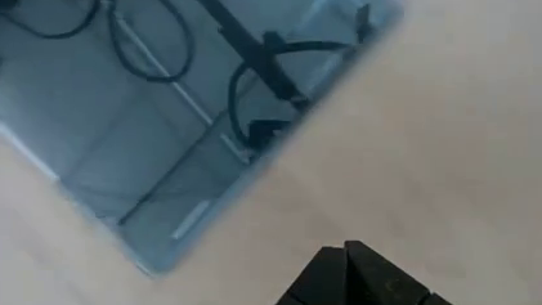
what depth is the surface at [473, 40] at 12.3 cm.
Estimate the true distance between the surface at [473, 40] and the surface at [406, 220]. 6.1 cm.
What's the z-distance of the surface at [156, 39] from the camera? 15.0 cm.
